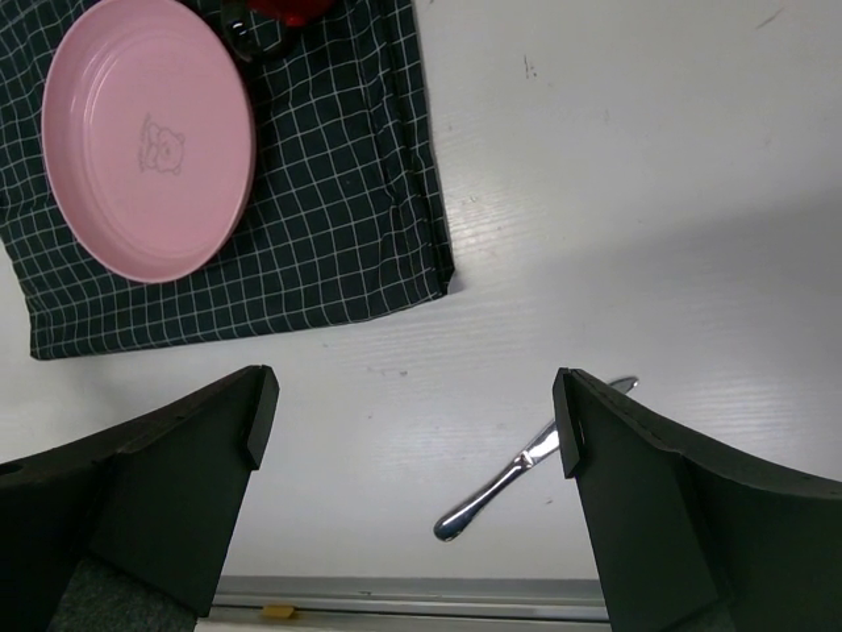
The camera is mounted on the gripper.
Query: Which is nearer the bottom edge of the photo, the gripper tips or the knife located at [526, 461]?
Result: The knife located at [526, 461] is nearer the bottom of the photo than the gripper tips.
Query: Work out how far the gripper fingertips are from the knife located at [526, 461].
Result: I estimate 22.8 cm.
